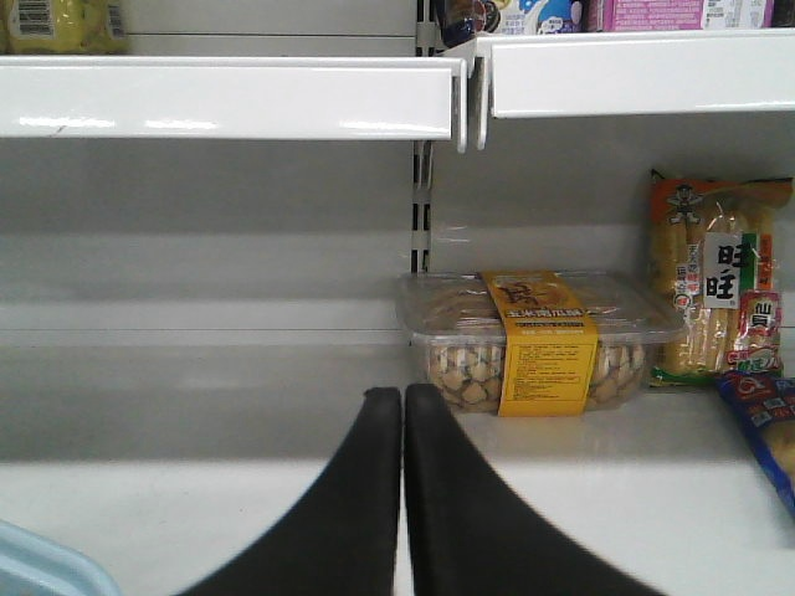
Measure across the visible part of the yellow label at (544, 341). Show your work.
Physical size ~ 7.6 cm
Edges: (506, 346), (598, 335)
Size in pixels = sqrt((598 - 506)**2 + (346 - 335)**2) = 93 px
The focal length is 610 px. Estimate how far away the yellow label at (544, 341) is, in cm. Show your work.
Depth = focal length * physical size / size in pixels = 610 * 7.6 / 93 = 49.8 cm
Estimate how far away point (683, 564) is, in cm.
39.4
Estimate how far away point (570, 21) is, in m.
0.377
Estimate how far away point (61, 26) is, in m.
0.466
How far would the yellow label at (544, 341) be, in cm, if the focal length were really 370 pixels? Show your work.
Depth = focal length * physical size / size in pixels = 370 * 7.6 / 93 = 30.2 cm
